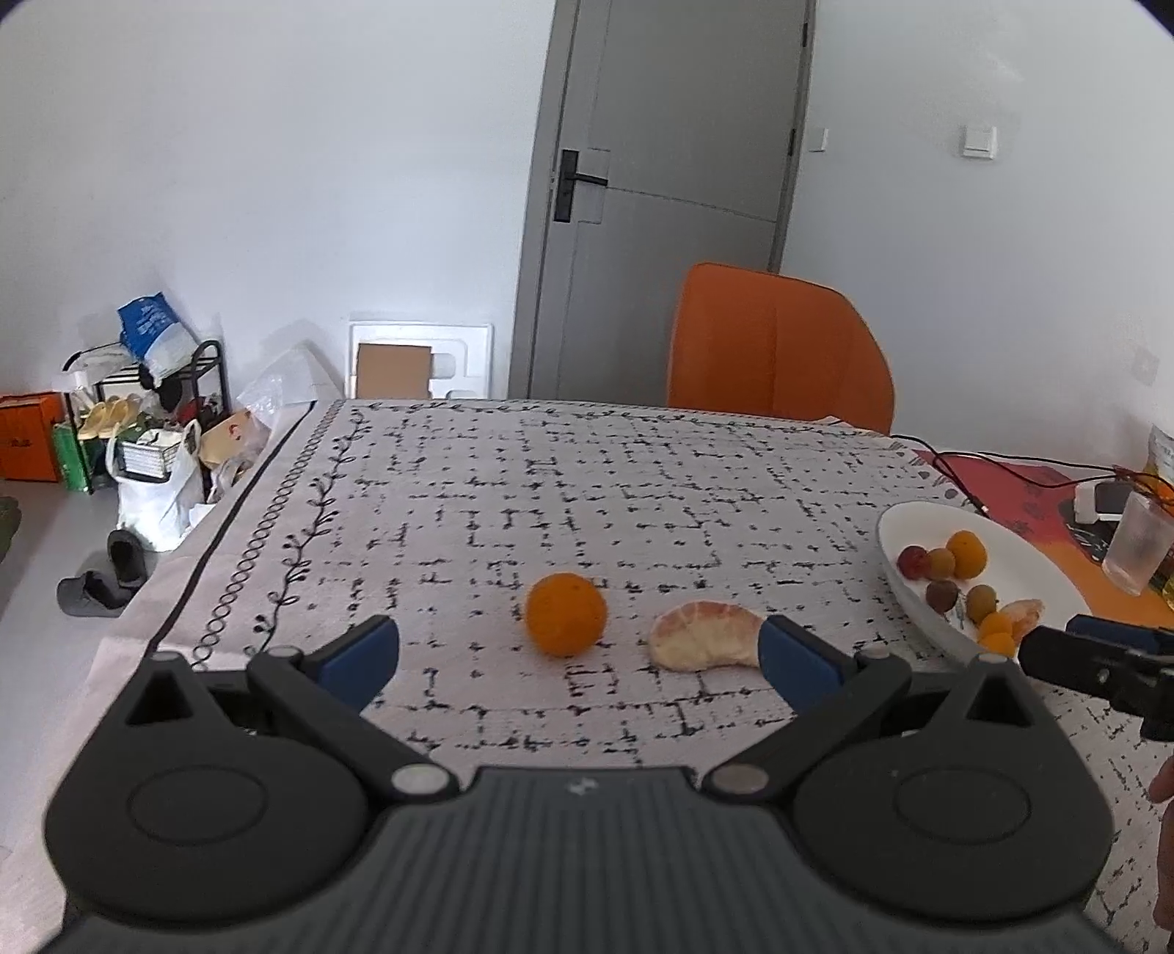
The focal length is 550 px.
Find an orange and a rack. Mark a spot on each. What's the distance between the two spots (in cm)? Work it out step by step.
Orange: at (564, 614), depth ≈ 25.3 cm
Rack: at (210, 356), depth ≈ 145.8 cm
Offset across the image ≈ 131.6 cm
Depth offset = 145.8 - 25.3 = 120.5 cm
Straight-line distance = √(offset across the image² + depth offset²) = √(131.6² + 120.5²) = 178.4 cm
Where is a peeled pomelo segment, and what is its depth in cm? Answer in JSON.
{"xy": [703, 634], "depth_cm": 27.1}
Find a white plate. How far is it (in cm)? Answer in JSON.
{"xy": [1017, 571], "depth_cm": 34.6}
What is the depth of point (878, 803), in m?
0.049
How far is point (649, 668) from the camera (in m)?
0.265
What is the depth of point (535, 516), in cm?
36.8
